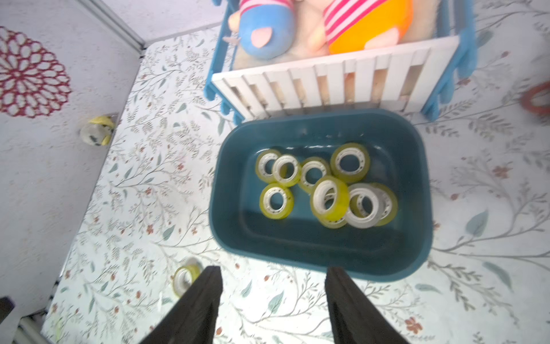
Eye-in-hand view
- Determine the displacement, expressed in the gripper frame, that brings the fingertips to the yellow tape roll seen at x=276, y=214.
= right: 0.4 cm, down: 8.9 cm and forward: 15.7 cm
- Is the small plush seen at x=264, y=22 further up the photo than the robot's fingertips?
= yes
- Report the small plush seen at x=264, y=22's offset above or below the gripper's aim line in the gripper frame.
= up: 13.5 cm
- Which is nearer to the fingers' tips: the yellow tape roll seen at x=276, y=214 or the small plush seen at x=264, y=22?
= yellow tape roll
